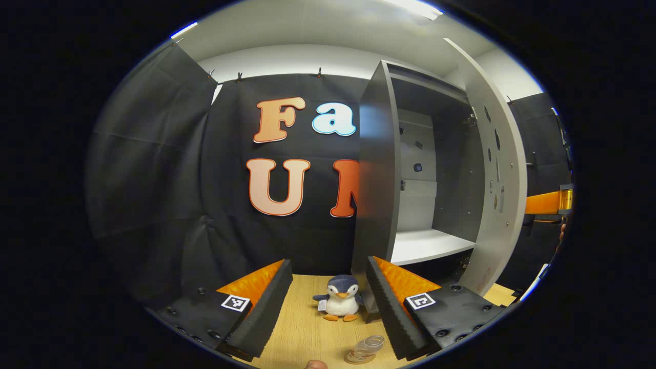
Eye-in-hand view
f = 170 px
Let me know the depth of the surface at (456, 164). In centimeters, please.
Roughly 47.9 centimeters from the viewpoint.

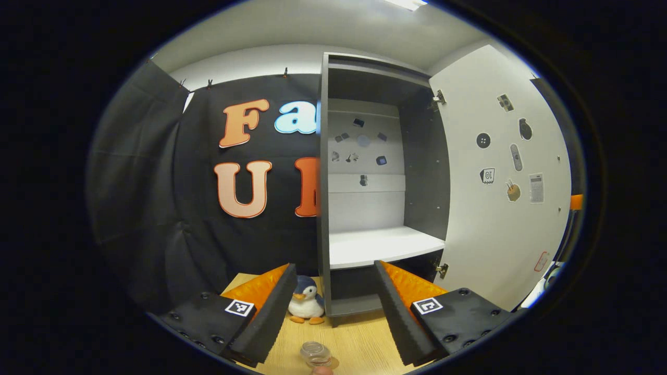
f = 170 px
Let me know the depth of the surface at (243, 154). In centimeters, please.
Roughly 71.4 centimeters from the viewpoint.

